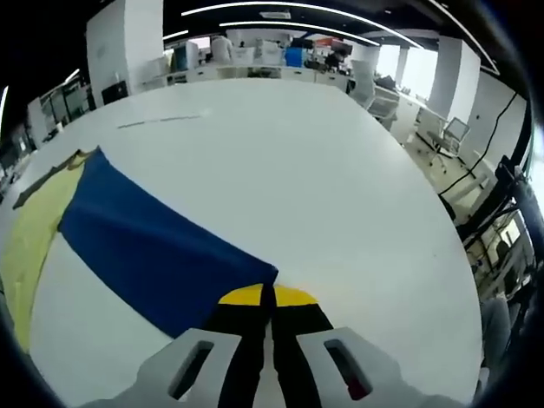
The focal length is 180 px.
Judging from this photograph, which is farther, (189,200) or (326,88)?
(326,88)

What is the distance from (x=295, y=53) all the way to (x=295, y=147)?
7.262ft

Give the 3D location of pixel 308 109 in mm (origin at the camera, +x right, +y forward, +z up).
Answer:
(89, 397, 228)

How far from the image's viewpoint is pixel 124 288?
0.328 ft

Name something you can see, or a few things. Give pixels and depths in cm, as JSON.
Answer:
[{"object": "blue sleeve", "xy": [159, 240], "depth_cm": 13.6}]

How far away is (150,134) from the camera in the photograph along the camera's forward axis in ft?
0.956

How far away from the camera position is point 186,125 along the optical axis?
0.313 m

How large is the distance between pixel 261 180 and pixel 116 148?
324 millimetres

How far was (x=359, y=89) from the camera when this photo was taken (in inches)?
62.49

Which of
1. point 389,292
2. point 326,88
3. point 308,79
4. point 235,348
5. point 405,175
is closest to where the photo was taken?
point 235,348

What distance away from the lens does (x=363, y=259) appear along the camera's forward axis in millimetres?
137

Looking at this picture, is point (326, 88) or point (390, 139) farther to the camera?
point (326, 88)

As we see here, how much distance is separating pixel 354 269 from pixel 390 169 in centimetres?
19.2

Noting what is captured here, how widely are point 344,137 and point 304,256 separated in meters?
0.250

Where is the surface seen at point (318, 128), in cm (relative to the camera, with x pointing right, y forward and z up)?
(8.9, 31.9, 14.3)

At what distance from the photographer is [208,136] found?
27.4cm

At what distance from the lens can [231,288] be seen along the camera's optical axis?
11.7 cm

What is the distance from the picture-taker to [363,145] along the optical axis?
0.287 m
